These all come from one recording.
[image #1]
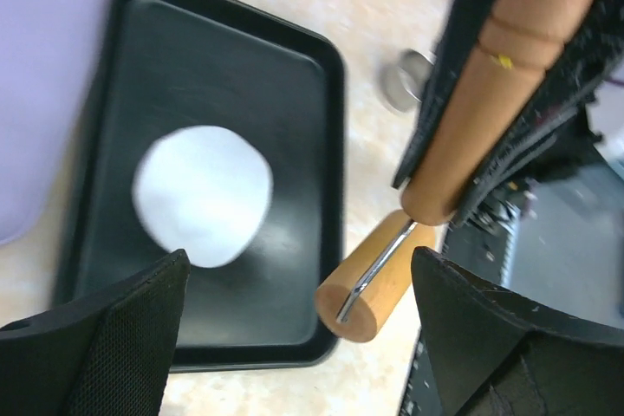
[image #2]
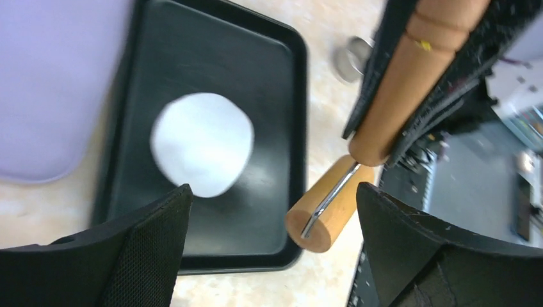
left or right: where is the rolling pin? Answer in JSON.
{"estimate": "right"}
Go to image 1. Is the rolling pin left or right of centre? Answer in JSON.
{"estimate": "right"}
